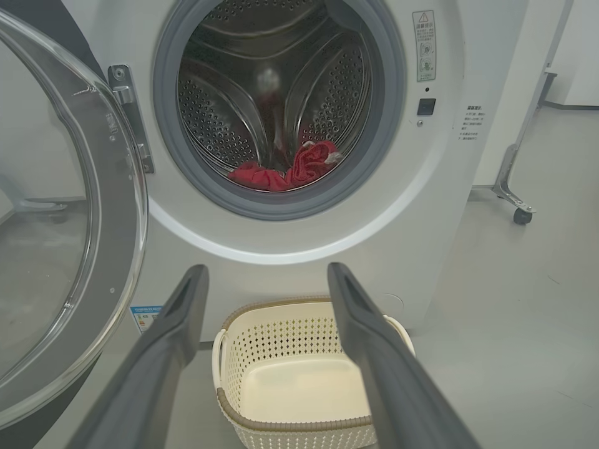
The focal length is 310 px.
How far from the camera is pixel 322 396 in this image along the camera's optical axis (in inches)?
21.05

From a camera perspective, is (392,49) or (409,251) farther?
(409,251)

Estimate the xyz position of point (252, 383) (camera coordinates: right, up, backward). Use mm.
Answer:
(-85, -289, -532)

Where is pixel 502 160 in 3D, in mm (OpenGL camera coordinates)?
(710, 223, -1150)

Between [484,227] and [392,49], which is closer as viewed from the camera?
[392,49]

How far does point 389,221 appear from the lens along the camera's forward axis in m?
0.49

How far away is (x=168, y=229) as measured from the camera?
460 mm

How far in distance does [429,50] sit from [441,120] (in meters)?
0.09

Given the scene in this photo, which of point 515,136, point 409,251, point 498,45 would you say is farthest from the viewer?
point 515,136

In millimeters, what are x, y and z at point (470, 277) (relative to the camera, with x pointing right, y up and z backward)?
(519, -163, -980)

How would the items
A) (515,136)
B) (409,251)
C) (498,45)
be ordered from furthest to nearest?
(515,136), (409,251), (498,45)

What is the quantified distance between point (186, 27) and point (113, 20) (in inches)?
3.17

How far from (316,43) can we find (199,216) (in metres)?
0.42

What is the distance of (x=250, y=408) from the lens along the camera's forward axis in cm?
49.2

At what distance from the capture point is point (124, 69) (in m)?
0.35

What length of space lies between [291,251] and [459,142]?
290mm

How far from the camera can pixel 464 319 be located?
0.82 meters

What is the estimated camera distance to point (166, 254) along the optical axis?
48.5 cm

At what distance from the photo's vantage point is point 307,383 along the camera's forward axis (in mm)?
555

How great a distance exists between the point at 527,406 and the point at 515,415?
0.05 m

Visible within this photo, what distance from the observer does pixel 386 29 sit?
377 mm

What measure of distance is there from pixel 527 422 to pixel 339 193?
0.60 m

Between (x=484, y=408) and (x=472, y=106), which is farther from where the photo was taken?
(x=484, y=408)
